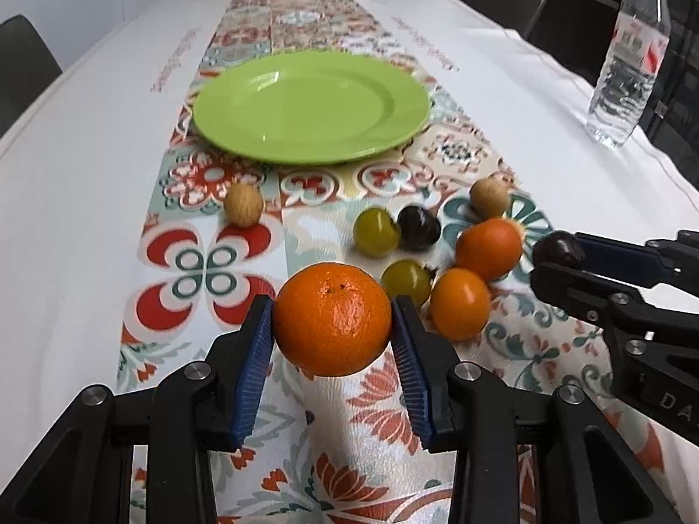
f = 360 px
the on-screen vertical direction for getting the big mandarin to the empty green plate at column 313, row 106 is up
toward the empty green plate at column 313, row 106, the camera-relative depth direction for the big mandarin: farther
